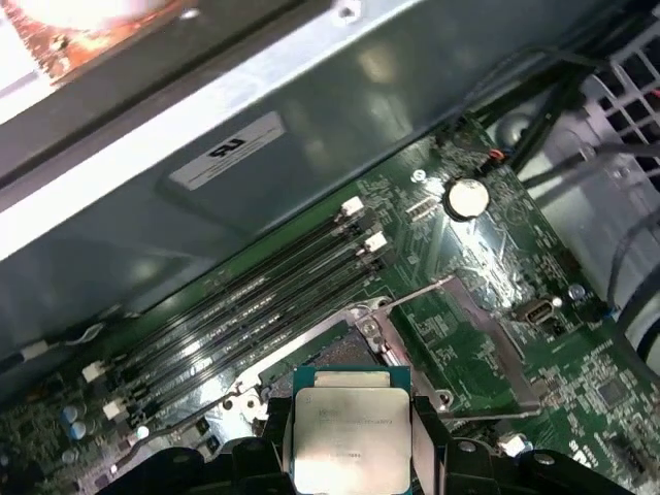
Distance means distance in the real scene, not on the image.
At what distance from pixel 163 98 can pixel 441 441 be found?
109 millimetres

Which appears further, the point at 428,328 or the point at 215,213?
the point at 428,328

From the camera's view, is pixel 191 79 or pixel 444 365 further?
pixel 444 365

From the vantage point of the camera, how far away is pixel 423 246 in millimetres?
212

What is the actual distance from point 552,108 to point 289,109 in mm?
186

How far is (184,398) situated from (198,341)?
0.030 metres

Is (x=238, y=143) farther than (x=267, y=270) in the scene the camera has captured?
No

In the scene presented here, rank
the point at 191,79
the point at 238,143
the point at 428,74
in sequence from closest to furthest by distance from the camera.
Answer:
the point at 191,79
the point at 238,143
the point at 428,74

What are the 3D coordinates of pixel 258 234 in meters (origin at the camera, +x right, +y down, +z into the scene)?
(-0.035, -0.009, 0.208)

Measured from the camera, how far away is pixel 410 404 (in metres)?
0.150

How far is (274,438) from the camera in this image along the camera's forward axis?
0.395 ft

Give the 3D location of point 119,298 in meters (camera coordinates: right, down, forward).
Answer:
(-0.090, 0.020, 0.175)

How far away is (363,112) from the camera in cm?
13.6

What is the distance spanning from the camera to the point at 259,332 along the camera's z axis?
0.681ft

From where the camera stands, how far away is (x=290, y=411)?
0.142 m

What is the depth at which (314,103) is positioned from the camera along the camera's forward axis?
107 mm

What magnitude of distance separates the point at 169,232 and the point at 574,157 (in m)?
0.219

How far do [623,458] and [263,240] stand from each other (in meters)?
0.212

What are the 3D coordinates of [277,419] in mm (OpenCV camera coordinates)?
(-16, 55, 134)

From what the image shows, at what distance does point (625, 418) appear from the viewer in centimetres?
20.5

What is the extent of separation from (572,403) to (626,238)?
3.79 inches

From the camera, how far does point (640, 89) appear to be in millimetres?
195

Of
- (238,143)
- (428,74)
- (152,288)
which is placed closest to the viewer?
(238,143)
